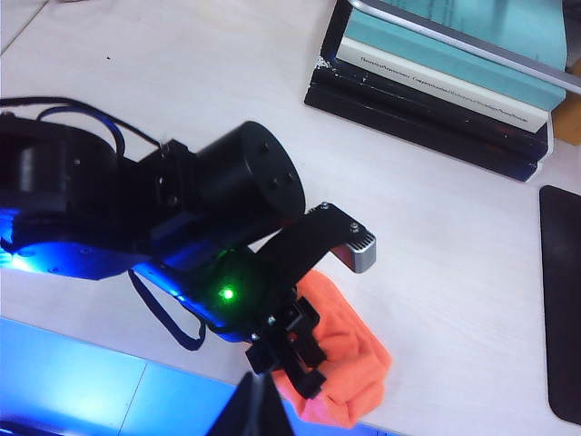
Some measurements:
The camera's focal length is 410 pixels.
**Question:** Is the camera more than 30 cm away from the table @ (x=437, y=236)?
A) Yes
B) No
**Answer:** A

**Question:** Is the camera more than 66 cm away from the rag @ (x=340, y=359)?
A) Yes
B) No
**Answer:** B

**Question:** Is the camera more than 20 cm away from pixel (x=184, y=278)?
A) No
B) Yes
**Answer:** B

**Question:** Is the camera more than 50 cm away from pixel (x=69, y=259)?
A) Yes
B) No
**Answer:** B

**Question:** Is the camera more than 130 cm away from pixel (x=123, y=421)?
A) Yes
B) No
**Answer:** B

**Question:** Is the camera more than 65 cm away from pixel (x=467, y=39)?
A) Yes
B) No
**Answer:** B

